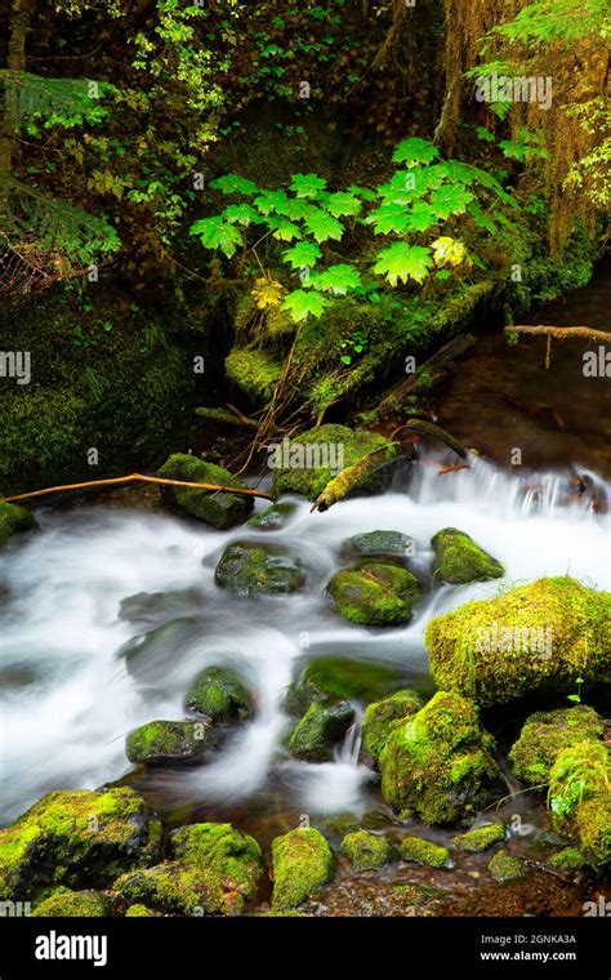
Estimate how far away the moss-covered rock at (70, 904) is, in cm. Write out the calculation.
Endpoints: (32, 909), (109, 910)
Actual span ~ 36.7 cm
Span in pixels = sqrt((109 - 32)**2 + (910 - 909)**2) = 77 px
Focal length ~ 770 px
Depth = focal length * actual span / span in pixels = 770 * 36.7 / 77 = 367.0 cm
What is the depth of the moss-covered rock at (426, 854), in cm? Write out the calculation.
Endpoints: (399, 845), (453, 862)
Actual span ~ 29.4 cm
Span in pixels = sqrt((453 - 399)**2 + (862 - 845)**2) = 57 px
Depth = focal length * actual span / span in pixels = 770 * 29.4 / 57 = 397.2 cm
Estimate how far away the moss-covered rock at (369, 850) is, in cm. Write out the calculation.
Endpoints: (340, 848), (392, 848)
Actual span ~ 27.7 cm
Span in pixels = 392 - 340 = 52 px
Depth = focal length * actual span / span in pixels = 770 * 27.7 / 52 = 410.2 cm
